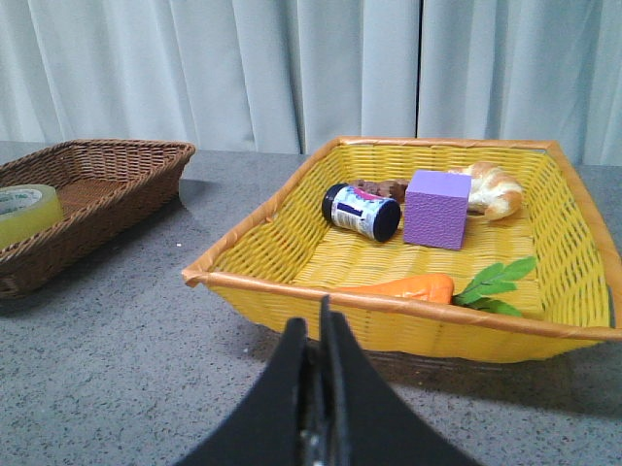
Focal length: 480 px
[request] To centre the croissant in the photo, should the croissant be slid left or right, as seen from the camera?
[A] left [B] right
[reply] A
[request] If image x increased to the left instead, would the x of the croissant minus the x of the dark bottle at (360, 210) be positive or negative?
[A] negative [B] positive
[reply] A
